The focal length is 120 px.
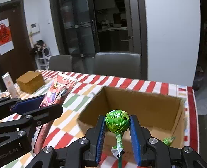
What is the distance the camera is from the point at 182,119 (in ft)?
0.67

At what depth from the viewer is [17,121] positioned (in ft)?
0.29

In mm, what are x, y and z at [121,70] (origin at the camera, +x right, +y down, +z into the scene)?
(123, -92, 793)

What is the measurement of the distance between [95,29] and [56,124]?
4.766ft

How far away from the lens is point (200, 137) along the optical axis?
0.46 meters

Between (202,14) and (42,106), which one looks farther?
(202,14)

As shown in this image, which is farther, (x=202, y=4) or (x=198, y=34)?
(x=202, y=4)

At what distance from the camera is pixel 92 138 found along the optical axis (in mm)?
84

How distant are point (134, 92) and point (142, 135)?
0.776 feet

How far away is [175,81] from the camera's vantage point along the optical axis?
4.135ft

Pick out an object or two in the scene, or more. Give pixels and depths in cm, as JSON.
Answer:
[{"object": "cardboard box", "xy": [154, 104], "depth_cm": 29.7}, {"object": "green lollipop", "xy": [117, 120], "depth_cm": 10.6}]

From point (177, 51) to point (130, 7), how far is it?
838 mm

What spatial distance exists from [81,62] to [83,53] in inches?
6.78

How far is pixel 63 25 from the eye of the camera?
183.4 cm

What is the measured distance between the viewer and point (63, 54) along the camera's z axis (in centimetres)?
210.7

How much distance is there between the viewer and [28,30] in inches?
73.42

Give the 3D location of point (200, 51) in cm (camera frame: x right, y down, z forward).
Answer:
(286.2, -102.6, 259.6)

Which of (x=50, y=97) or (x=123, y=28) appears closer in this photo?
(x=50, y=97)
